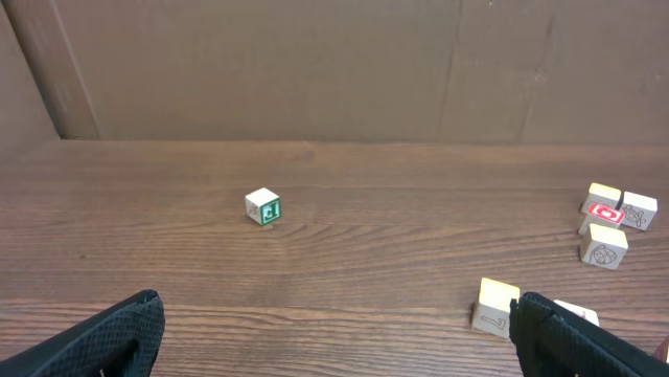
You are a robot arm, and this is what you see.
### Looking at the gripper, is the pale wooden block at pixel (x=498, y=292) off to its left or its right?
Right.

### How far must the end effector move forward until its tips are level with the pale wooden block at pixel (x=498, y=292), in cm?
14 cm.

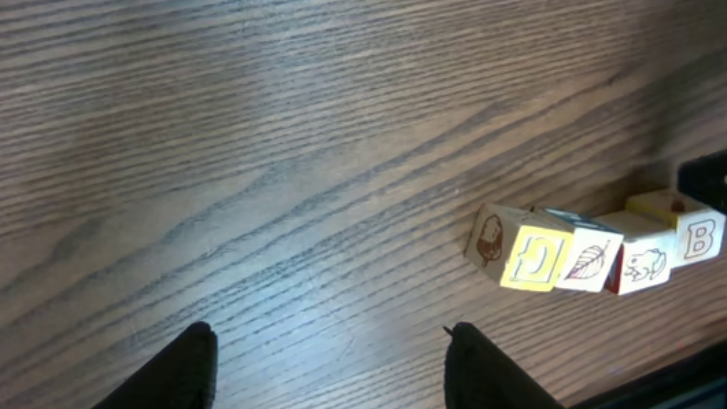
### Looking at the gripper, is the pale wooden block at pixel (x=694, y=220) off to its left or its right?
Right.

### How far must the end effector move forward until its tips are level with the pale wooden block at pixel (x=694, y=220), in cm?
12 cm.

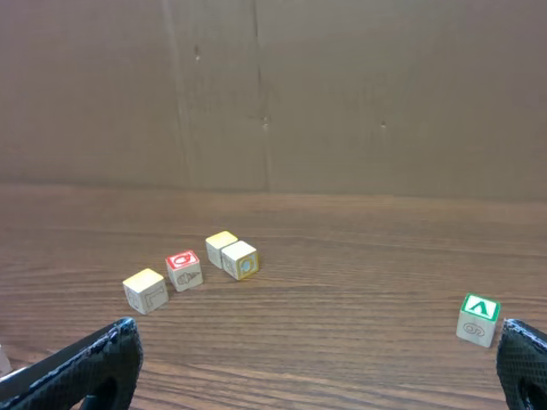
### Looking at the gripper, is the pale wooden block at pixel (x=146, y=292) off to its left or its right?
Left.

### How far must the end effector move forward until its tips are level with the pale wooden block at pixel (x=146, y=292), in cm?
22 cm.

